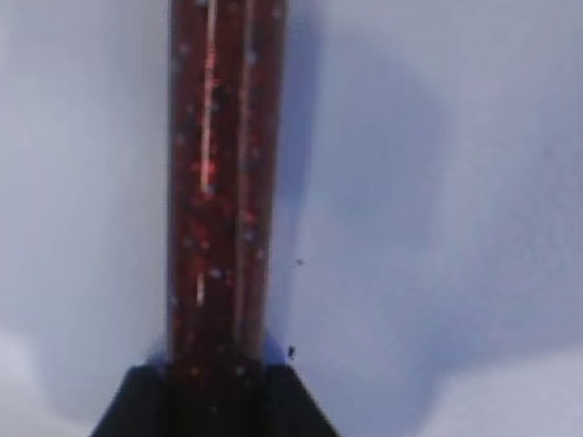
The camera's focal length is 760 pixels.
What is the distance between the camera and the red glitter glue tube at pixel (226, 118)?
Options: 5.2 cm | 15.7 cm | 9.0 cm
9.0 cm

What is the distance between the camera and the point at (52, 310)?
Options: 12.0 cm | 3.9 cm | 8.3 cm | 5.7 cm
12.0 cm

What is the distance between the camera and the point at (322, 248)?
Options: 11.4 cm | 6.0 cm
11.4 cm

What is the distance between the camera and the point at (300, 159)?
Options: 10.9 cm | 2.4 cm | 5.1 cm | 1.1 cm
10.9 cm

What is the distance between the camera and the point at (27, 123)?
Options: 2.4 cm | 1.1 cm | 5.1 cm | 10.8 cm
10.8 cm

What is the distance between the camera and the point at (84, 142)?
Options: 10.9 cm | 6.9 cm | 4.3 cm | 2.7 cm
10.9 cm

